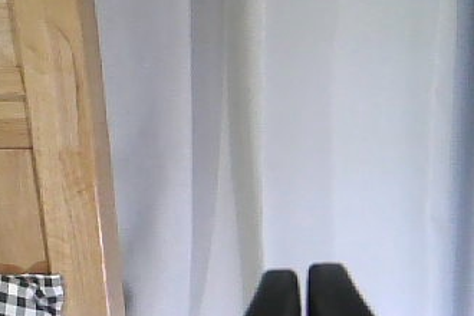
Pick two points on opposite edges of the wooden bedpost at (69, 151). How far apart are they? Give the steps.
Real size ~ 7.2 cm
Edge pixels: (35, 155), (108, 147)
Apparent size = sqrt((108 - 35)**2 + (155 - 147)**2) = 73 px
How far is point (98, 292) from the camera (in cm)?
77.3
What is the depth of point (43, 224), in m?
0.748
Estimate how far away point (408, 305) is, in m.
0.884
